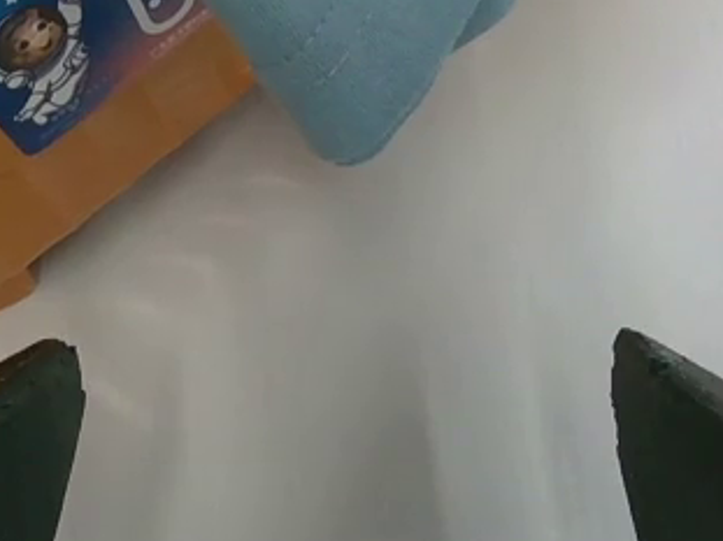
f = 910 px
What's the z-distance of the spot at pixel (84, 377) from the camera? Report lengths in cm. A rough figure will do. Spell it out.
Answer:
Twenty-four centimetres
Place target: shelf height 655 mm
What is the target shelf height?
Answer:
The target shelf height is 655 mm.
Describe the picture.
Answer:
A pale, shiny surface is seen between two dark gripper fingers, with a folded blue cloth and an orange object bearing an astronaut sticker at the top.
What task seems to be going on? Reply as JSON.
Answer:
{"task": "unclear; possibly handling a blue cloth near an orange container", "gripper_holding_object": false}
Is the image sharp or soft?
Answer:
The image is rather soft and slightly blurry.
